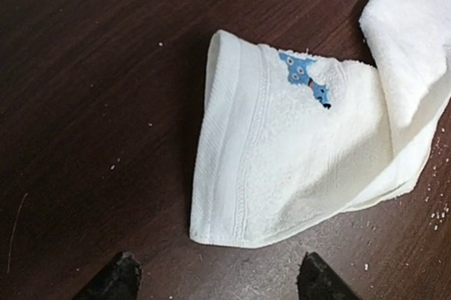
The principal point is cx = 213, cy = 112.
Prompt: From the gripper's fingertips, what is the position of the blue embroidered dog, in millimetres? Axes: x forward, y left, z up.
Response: 96, -54, 76

